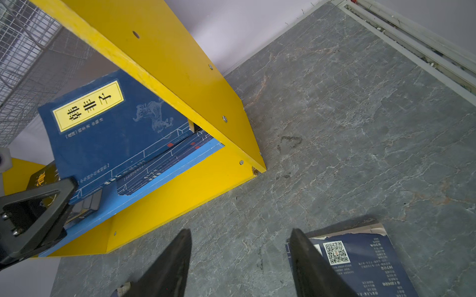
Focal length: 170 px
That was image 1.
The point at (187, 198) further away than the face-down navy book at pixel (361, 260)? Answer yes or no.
Yes.

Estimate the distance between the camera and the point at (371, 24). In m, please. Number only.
0.346

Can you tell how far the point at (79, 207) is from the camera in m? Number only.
0.295

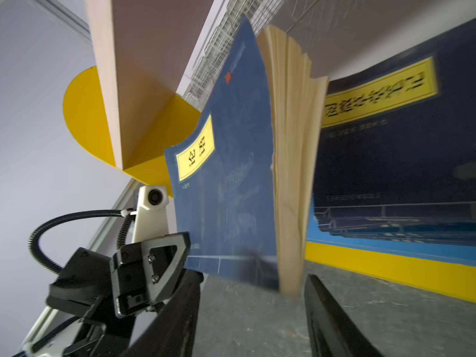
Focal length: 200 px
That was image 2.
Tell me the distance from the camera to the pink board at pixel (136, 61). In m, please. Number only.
0.146

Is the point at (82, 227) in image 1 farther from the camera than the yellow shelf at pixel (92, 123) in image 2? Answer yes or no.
No.

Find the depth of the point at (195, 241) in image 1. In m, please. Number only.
0.358

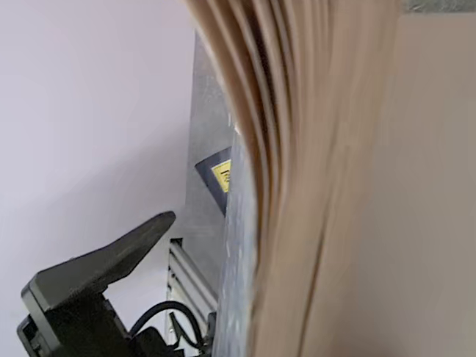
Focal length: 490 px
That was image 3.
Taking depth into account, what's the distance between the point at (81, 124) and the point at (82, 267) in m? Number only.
0.544

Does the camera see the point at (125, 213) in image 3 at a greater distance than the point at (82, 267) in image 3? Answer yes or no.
Yes.

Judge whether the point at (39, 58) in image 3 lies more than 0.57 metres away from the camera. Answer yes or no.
Yes.

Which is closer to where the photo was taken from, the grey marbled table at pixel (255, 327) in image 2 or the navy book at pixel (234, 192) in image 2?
navy book

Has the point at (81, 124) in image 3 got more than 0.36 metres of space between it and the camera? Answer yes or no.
Yes.

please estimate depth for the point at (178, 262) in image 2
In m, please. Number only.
0.217

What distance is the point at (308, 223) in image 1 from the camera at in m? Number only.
0.265

